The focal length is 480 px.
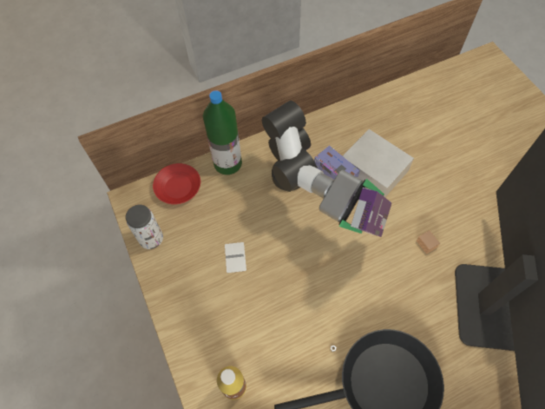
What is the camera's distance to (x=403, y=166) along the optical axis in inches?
54.91

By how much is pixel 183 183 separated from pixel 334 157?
45.8 centimetres

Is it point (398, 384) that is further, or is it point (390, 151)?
point (390, 151)

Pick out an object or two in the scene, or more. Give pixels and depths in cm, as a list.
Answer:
- bottle [222, 135]: 129.9 cm
- card [235, 257]: 134.6 cm
- pan [384, 377]: 118.4 cm
- box [371, 212]: 106.8 cm

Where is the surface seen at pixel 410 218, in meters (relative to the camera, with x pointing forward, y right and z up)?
(1.393, 0.400, -0.040)

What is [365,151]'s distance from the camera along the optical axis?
142.2cm

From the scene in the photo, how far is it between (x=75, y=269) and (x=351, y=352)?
1.61 metres

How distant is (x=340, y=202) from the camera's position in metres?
1.16

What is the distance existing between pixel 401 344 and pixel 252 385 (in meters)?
0.38

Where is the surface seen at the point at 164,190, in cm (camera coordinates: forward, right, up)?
(144.8, -32.3, 4.2)

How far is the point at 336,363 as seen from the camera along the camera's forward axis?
120.6cm

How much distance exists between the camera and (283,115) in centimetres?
122.6

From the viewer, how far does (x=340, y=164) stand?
4.567 ft

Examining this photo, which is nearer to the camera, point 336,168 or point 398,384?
point 398,384

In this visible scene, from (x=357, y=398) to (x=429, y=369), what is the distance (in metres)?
0.19

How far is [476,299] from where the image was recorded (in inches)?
49.86

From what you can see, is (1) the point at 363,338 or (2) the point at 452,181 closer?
(1) the point at 363,338

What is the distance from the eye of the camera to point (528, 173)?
3.608 feet
